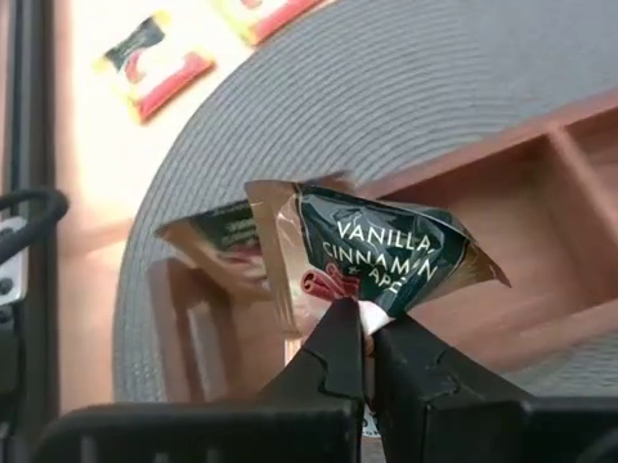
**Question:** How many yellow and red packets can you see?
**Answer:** There are two, both near the top of the picture.

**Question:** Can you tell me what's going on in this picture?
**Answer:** A black gripper is holding a dark green and tan packet labelled vanilla and cinnamon above a brown compartmented tray on a round grey mat, with yellow and red packets nearby.

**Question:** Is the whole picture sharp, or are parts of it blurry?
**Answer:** Parts of it are blurry, and the image looks rather soft overall.

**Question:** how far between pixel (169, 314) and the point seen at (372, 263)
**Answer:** ~93 mm

